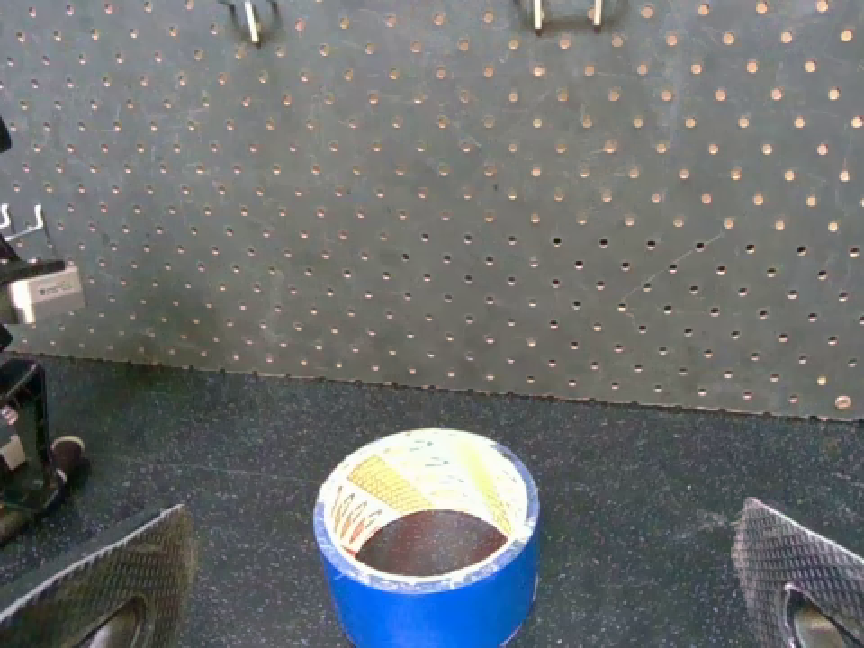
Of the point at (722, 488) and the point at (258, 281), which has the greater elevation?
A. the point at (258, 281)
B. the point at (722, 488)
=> A
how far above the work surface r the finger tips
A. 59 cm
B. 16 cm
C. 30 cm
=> B
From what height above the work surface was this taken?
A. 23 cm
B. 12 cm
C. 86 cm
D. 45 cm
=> A
